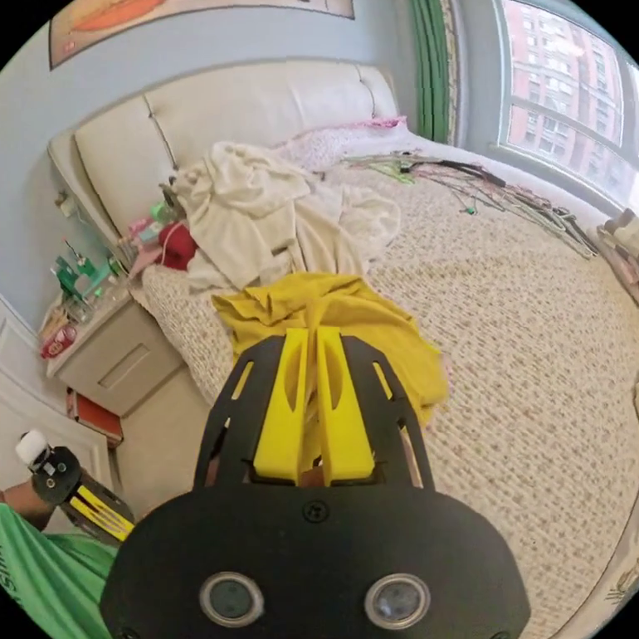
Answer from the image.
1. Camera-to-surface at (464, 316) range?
39.5 cm.
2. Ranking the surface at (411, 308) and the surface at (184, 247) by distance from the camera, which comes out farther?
The farther one is the surface at (184, 247).
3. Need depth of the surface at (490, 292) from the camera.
Somewhere near 42.3 cm.
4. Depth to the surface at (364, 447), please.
I'd estimate 6.2 cm.
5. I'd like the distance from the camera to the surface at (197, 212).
53.4 cm or so.
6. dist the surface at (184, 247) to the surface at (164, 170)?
Looks like 51.5 cm.
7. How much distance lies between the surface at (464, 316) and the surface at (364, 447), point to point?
Estimated: 42.5 cm.
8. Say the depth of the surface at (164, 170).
It's 74.0 cm away.
